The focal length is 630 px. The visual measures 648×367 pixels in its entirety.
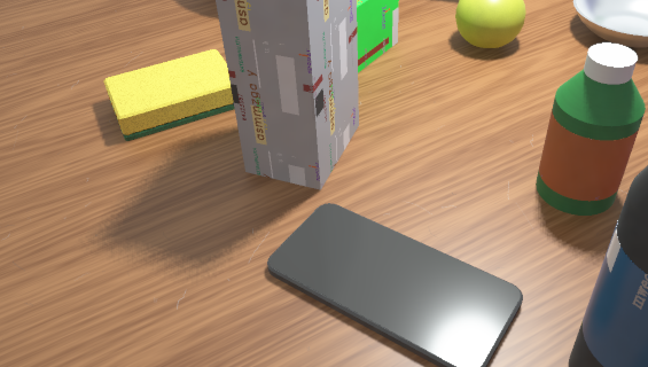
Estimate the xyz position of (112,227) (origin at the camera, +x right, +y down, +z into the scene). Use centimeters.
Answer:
(-15.9, 3.3, 47.9)

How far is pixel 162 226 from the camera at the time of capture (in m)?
0.477

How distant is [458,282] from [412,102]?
216mm

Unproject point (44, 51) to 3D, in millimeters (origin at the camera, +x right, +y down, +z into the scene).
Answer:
(-303, -144, 685)

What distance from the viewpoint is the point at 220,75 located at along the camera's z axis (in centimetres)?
58.0

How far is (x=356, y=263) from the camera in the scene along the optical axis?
43.0 cm

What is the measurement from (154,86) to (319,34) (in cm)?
21.3

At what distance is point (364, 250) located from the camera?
0.438 metres

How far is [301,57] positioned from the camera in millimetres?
420

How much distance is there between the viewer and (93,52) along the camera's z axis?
0.678m

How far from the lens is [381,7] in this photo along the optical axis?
60.6 cm

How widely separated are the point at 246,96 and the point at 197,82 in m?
0.129

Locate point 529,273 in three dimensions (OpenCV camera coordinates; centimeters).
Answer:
(13.8, 6.0, 42.6)

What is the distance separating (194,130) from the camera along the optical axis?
22.22 inches

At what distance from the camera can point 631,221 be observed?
0.910ft
